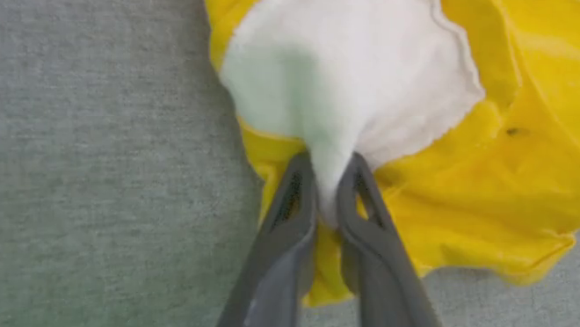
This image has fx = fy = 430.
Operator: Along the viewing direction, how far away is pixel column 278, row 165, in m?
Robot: 0.104 m
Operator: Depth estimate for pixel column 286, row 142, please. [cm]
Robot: 10.0 cm
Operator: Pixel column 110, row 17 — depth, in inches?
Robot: 4.1 in
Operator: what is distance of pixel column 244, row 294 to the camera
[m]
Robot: 0.068 m
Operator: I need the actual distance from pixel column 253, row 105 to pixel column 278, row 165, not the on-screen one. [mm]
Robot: 16 mm
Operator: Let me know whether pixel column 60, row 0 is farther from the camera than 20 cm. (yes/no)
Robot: No
